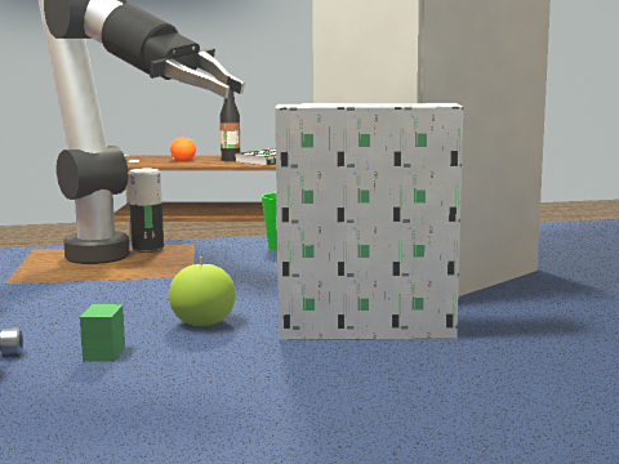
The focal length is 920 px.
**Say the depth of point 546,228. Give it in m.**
1.69

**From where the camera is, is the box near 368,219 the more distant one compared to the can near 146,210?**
no

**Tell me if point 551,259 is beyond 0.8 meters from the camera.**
yes

